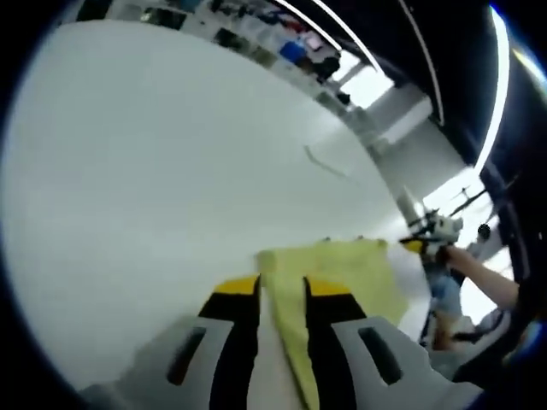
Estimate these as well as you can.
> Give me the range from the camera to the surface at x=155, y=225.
0.130 m
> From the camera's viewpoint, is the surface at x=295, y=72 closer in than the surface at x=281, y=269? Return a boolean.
false
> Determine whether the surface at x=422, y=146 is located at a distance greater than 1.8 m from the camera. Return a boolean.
true
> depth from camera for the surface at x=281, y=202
0.256 m
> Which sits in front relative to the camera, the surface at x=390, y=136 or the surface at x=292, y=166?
the surface at x=292, y=166
